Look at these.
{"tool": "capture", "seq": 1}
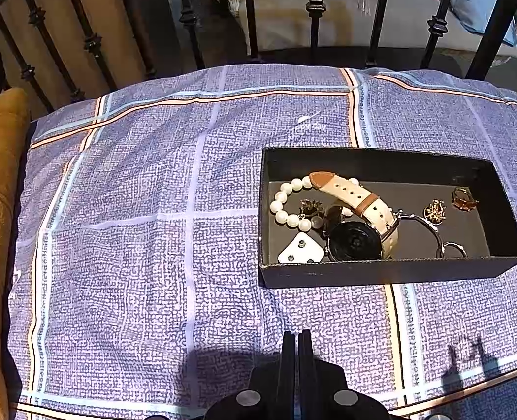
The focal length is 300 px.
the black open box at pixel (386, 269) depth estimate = 7.1 in
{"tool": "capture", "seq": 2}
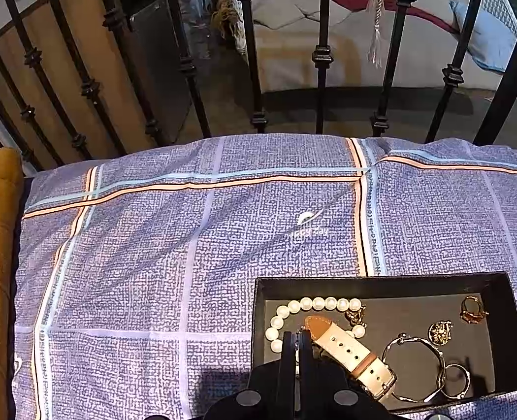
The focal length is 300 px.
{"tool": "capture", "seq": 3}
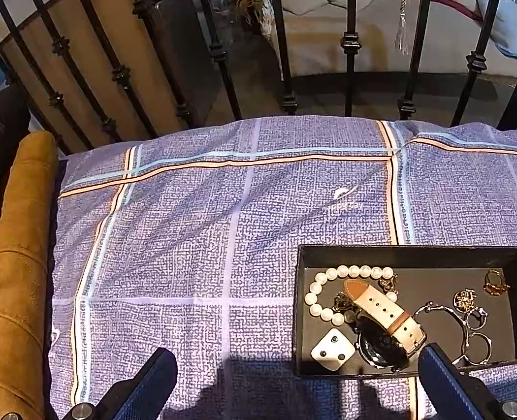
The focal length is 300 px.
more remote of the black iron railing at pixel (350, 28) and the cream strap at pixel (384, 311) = the black iron railing
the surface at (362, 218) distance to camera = 10.4 in
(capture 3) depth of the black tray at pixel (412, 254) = 8.3 in
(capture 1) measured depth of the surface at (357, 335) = 7.4 in
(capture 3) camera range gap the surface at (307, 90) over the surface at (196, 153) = 33.2 in
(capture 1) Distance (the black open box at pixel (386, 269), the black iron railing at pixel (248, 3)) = 20.1 in
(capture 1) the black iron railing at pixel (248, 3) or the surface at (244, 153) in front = the surface at (244, 153)
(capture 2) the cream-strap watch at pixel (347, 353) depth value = 5.8 in
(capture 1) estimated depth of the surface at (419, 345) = 6.9 in
